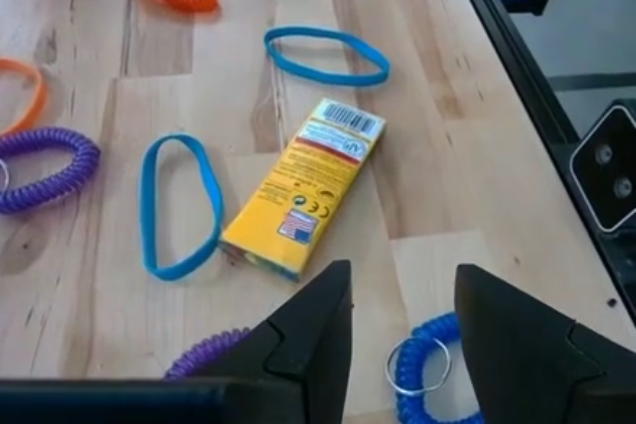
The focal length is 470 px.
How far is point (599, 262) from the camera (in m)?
0.210
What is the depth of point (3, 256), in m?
0.193
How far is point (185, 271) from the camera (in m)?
0.189
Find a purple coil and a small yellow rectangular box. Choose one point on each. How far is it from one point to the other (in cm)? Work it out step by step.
Purple coil: pixel (12, 201), depth ≈ 19.8 cm
Small yellow rectangular box: pixel (272, 235), depth ≈ 19.1 cm
Offset in the image plane ≈ 11.4 cm
Depth offset = 19.8 − 19.1 = 0.7 cm
Distance = √(offset in the image plane² + depth offset²) = √(11.4² + 0.7²) = 11.4 cm
